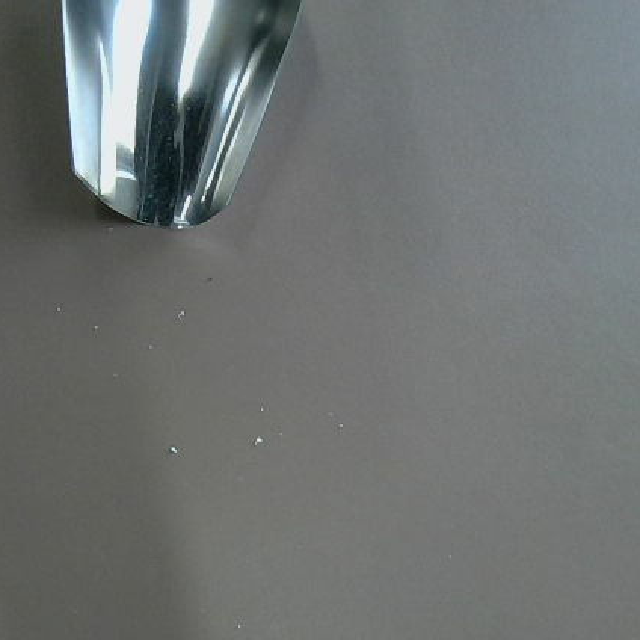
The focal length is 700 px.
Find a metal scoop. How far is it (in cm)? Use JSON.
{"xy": [169, 76], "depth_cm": 29.6}
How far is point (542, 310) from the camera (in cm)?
32.0
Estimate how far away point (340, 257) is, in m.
0.320
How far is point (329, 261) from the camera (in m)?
0.320
